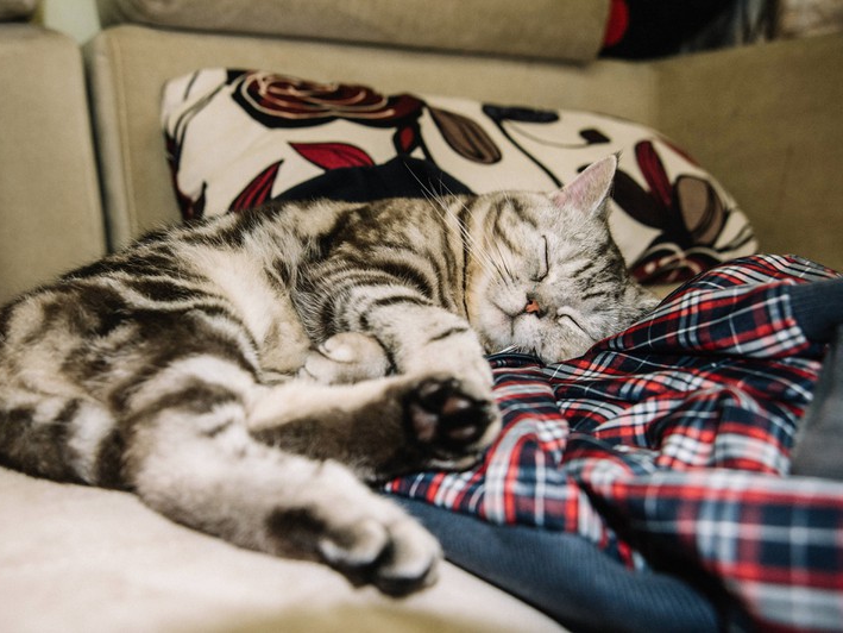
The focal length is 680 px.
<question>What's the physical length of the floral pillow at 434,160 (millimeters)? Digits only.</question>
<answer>534</answer>
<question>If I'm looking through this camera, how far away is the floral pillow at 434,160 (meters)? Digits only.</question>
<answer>0.613</answer>
